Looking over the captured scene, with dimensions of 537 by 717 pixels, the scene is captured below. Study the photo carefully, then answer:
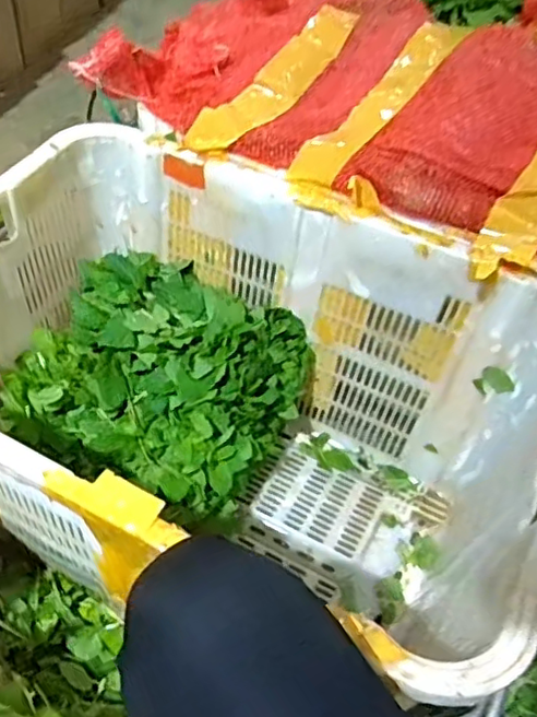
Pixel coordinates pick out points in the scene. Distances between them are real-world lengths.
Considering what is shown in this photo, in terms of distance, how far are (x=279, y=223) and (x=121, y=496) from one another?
1.397 ft

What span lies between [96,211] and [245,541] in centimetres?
47.8

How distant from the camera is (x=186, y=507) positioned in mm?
779

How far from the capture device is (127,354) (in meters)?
0.858

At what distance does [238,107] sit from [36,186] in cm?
25.7

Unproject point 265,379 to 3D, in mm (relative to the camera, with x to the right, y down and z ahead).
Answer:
(-6, 29, 861)

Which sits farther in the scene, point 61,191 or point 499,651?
point 61,191

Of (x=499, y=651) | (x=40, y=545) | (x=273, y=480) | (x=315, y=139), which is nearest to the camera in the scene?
(x=499, y=651)

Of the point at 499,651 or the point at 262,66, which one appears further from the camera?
the point at 262,66

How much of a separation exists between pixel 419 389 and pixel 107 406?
39.5 centimetres

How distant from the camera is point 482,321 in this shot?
0.783m

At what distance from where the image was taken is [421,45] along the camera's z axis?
96.4 cm

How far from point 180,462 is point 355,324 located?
278mm

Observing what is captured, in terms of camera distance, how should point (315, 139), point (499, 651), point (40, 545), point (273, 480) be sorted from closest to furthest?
point (499, 651), point (40, 545), point (315, 139), point (273, 480)

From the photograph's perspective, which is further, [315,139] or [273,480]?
[273,480]

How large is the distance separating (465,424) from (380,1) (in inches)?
23.57

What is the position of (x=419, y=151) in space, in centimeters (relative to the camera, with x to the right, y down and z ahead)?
(15.8, -21.9, 78.5)

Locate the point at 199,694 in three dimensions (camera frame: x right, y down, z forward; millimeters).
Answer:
(-43, 210, 401)

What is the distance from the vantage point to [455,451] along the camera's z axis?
35.94 inches

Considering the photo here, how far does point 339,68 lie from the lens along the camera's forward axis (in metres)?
0.913

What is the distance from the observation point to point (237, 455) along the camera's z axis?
82.6cm

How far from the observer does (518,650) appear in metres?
0.468

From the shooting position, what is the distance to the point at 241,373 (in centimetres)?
82.0
